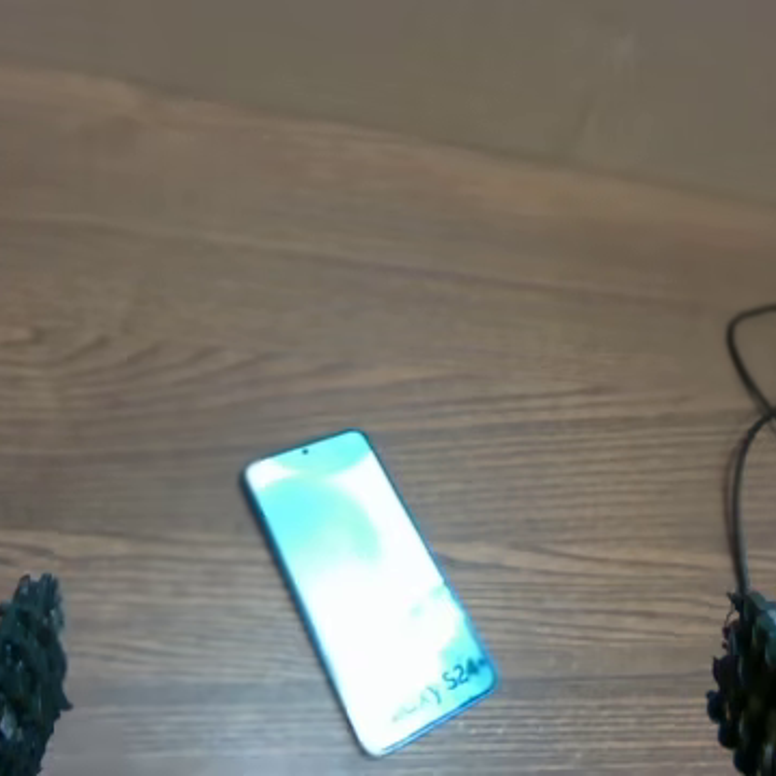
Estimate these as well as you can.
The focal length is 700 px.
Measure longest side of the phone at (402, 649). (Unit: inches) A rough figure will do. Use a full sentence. The physical length of the phone at (402, 649) comes to roughly 6in.
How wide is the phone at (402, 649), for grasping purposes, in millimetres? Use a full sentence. The phone at (402, 649) has a width of 74mm.
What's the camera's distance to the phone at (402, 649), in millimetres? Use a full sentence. From the lens, the phone at (402, 649) is about 339mm away.
